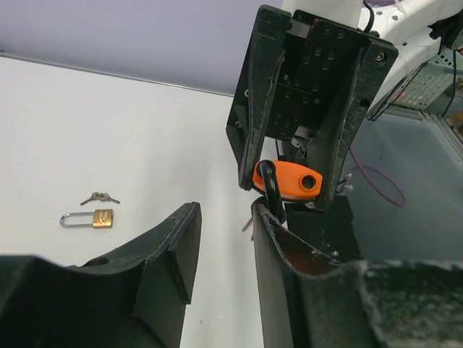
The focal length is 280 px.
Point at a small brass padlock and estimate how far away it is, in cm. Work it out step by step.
Location: (103, 217)
Endpoints: (60, 221), (112, 218)
Apparent span = √((112 - 60)² + (221 - 218)²) = 52 px
Real span ≈ 7.8 cm
Distance from the camera = focal length × real span / apparent span = 280 × 7.8 / 52 = 42.0 cm
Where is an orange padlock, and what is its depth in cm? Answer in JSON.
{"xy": [299, 183], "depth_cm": 17.5}
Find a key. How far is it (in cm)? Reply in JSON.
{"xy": [95, 196], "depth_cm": 46.5}
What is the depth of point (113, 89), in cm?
64.9
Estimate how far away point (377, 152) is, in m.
0.718
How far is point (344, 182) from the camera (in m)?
0.618
